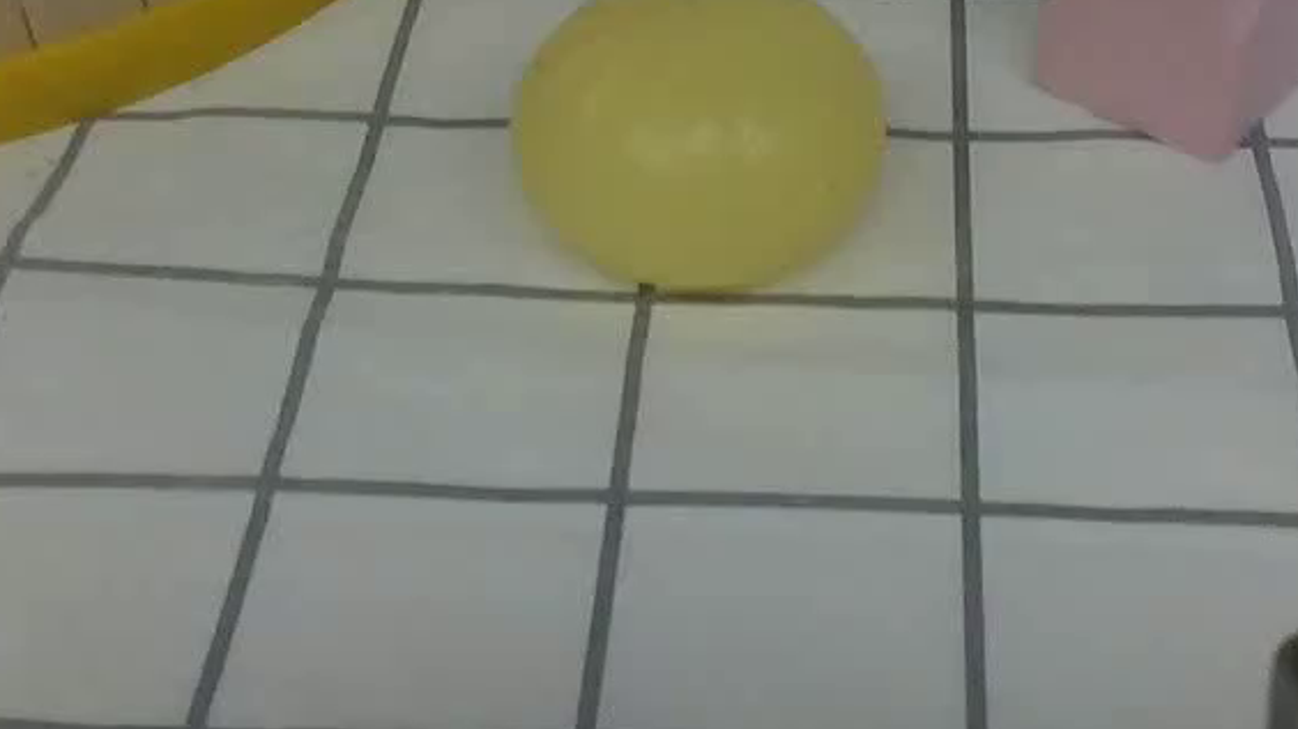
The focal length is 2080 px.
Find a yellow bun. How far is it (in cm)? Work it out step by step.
Position in the image: (700, 132)
Endpoints: (509, 132), (884, 132)
Apparent size = 884 - 509 = 375 px
Actual size ≈ 5.4 cm
Distance from the camera = focal length × actual size / apparent size = 2080 × 5.4 / 375 = 30.0 cm
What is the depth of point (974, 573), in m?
0.267
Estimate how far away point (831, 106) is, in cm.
29.4
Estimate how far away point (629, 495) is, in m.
0.279
